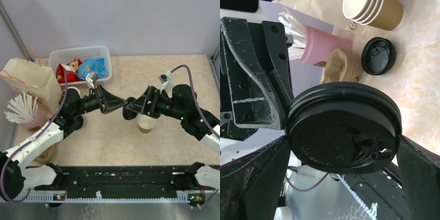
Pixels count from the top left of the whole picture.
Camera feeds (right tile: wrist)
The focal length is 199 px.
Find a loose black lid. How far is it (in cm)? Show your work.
Position in the image: (377, 56)
Edge pixels: (378, 37), (378, 74)
Size in the image = 74 − 37 = 37 px
Real size ≈ 9.2 cm
Distance from the camera = focal length × real size / size in the image = 199 × 9.2 / 37 = 49.5 cm
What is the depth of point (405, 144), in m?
0.13
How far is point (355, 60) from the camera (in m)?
0.53
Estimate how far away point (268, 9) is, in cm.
64.8
